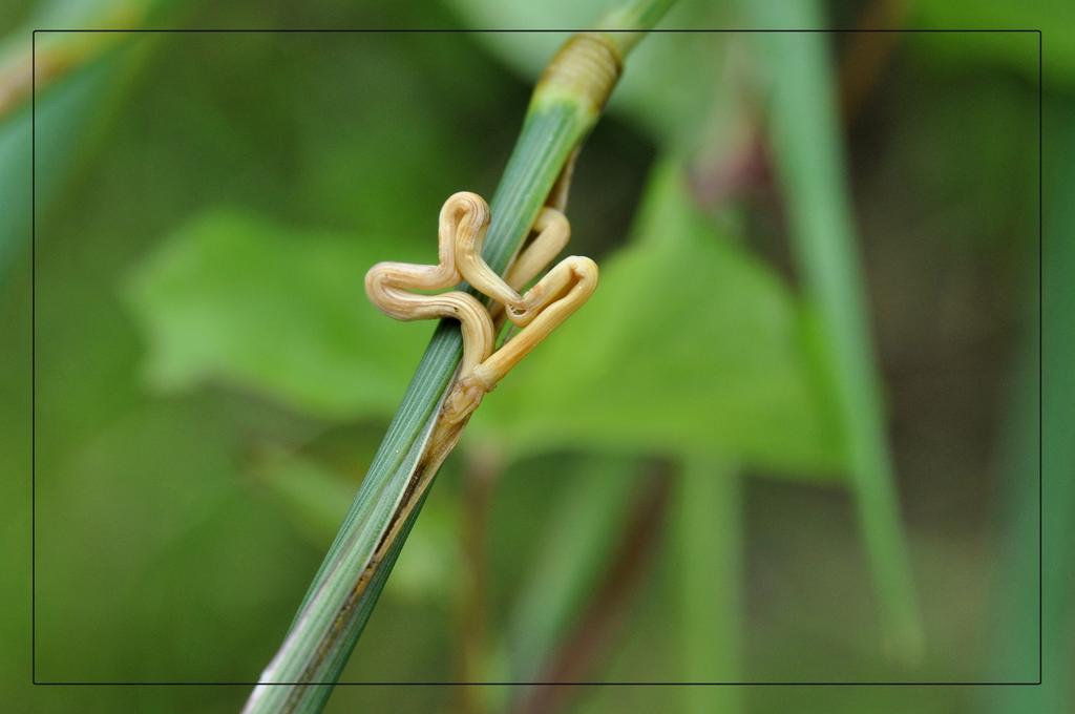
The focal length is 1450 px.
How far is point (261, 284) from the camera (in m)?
0.201
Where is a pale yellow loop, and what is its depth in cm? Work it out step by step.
Pixel: (490, 284)
Endpoints: (392, 316), (593, 263)
Size in the image = sqrt((593 - 392)^2 + (316 - 263)^2) = 208 px
Physical size: about 1.7 cm
Distance from the camera = focal length * physical size / size in the image = 1450 * 1.7 / 208 = 11.9 cm
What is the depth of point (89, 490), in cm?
27.1
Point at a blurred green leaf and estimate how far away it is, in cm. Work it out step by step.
Pixel: (673, 357)
Endpoints: (486, 399), (808, 348)
Size in the image = sqrt((808 - 486)^2 + (399 - 348)^2) = 326 px
Physical size: about 4.1 cm
Distance from the camera = focal length * physical size / size in the image = 1450 * 4.1 / 326 = 18.2 cm
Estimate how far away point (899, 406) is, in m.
0.258
